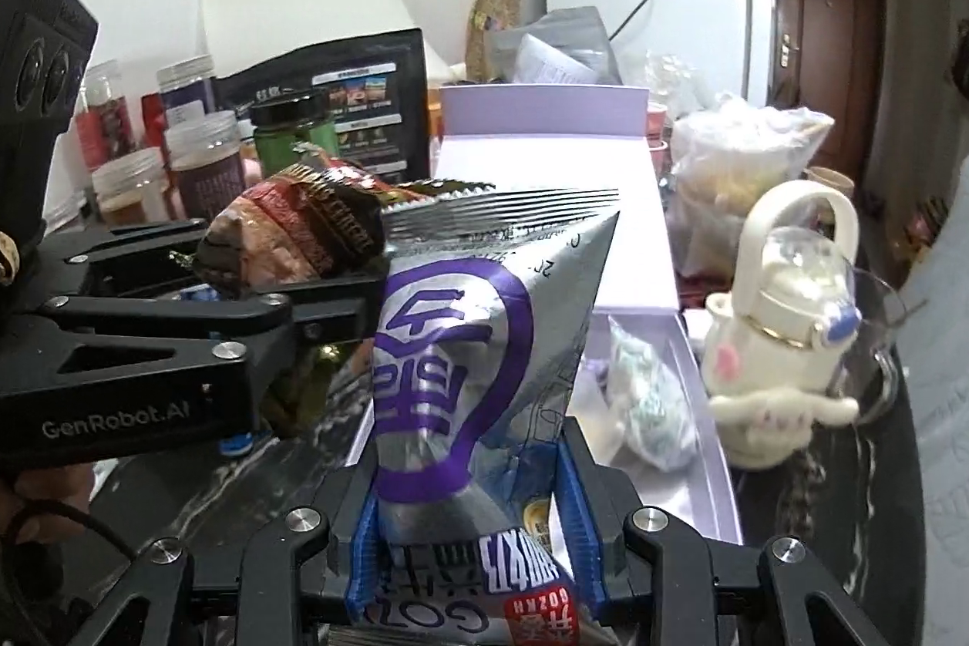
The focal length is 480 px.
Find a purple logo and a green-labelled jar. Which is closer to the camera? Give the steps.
Purple logo: pixel (419, 355), depth: about 8.7 cm
Green-labelled jar: pixel (300, 116), depth: about 33.5 cm
Depths: 8.7 < 33.5
Closer: purple logo
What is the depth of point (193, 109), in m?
0.341
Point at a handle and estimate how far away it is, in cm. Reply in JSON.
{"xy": [775, 202], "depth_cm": 21.8}
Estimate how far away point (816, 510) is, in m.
0.250
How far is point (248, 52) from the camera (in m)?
0.459
